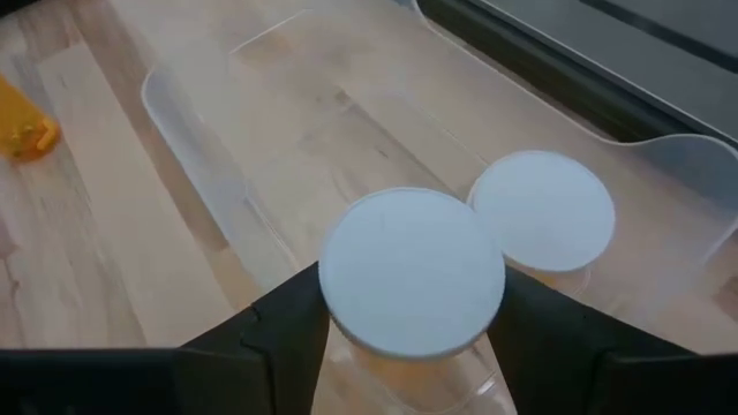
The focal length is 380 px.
What's the range from the camera to the white cap seen at 411,265? Report lengths in mm. Digits only.
Answer:
91
What gripper opening do I need for the white cap seen at 411,265? Report lengths in mm. Digits only.
Answer:
43
